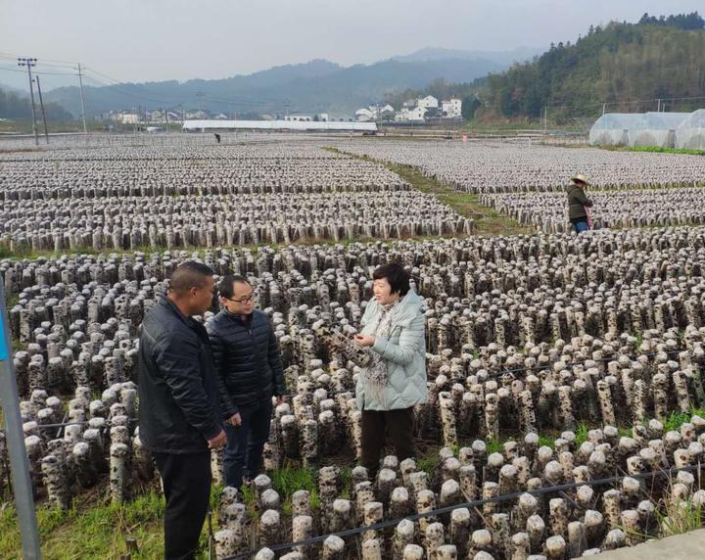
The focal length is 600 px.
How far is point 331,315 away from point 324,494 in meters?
4.11

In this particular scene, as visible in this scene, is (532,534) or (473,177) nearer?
(532,534)

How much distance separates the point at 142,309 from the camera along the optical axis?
8.42 meters

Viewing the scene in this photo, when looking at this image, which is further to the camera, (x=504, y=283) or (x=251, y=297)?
(x=504, y=283)

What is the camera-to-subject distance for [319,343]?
23.9ft

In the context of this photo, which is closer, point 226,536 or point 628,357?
point 226,536

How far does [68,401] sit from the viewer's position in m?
6.53

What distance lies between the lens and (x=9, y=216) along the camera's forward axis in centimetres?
1587

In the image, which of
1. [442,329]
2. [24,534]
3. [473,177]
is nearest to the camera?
[24,534]

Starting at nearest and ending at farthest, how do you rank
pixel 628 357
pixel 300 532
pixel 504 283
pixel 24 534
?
pixel 24 534 → pixel 300 532 → pixel 628 357 → pixel 504 283

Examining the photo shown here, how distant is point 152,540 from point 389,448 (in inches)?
80.1

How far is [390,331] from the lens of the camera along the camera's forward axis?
14.1 ft

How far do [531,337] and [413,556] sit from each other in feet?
15.5

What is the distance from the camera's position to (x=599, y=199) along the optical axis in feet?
60.8

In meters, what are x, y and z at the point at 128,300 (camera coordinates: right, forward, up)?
(-3.14, 8.46, -0.28)

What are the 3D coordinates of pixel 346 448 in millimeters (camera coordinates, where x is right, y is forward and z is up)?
(-58, 5457, -1529)

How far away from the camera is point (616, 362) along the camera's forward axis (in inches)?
239

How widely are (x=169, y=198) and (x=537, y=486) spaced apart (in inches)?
661

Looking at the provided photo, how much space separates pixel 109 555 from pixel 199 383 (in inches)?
64.9

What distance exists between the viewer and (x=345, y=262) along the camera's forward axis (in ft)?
36.1

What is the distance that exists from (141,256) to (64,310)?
260 cm

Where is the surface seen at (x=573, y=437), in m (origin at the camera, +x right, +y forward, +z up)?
(1.76, 4.79, -1.25)

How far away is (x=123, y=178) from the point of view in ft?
76.2
